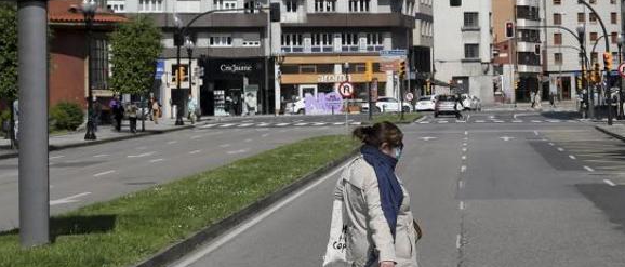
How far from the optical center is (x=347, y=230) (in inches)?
348

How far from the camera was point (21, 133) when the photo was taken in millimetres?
16532

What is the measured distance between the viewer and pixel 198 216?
785 inches

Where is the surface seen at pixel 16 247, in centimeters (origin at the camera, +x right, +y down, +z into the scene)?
(-328, 126, 1622)

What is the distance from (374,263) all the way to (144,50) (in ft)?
237

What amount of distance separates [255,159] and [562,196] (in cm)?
1344

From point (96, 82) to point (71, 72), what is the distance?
20.1 feet

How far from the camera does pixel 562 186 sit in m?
28.4

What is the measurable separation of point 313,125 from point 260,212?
53.9 m

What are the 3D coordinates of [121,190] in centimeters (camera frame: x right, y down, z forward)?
(-386, 116, 2948)

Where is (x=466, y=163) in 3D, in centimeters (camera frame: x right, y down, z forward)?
(409, 80, 3806)

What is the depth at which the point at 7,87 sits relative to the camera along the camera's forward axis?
54039mm

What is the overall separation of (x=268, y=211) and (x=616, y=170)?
515 inches

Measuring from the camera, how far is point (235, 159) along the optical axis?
4218cm

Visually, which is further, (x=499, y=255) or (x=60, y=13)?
(x=60, y=13)

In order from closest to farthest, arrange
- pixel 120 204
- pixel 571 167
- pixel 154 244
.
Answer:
1. pixel 154 244
2. pixel 120 204
3. pixel 571 167

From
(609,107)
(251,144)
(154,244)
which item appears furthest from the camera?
(609,107)

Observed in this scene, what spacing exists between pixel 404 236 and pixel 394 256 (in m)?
0.18

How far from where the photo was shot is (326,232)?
19.5 metres

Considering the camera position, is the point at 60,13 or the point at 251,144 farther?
the point at 60,13

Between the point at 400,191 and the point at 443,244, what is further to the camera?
the point at 443,244

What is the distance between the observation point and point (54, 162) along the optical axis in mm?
44732

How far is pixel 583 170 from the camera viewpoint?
1338 inches
